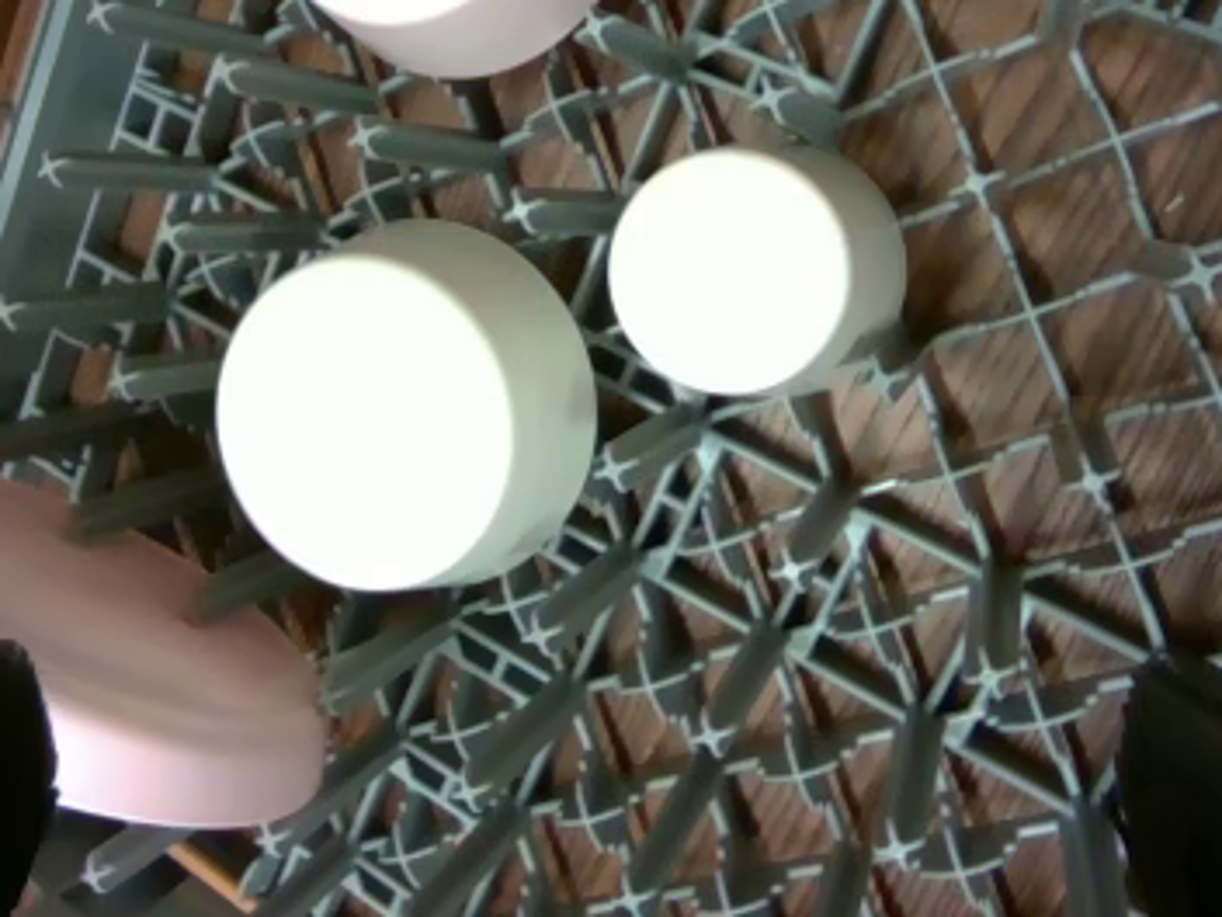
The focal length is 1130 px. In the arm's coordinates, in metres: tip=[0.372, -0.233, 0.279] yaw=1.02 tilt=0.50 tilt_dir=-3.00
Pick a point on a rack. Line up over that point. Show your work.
Rack: at (1147, 196)
Where the gripper would land: (872, 367)
Gap right in the image ≈ 0.077 m
Gap up in the image ≈ 0.052 m
Image right, in the arm's axes = (cos(yaw), sin(yaw)) = (cos(1.02), sin(1.02)) = (0.523, 0.852)
Image up, in the arm's axes = (-sin(yaw), cos(yaw)) = (-0.852, 0.523)
Move = gap right × image right + gap up × image up = 0.077 × (0.523, 0.852) + 0.052 × (-0.852, 0.523) = (-0.004, 0.093) m
New position = tip + move = (0.372, -0.233) + (-0.004, 0.093) = (0.368, -0.140) m
Length of the move = √((-0.004)² + 0.093²) = 0.093 m
Lined up already (within 0.02 m)? 0.093 ≥ 0.02, so no
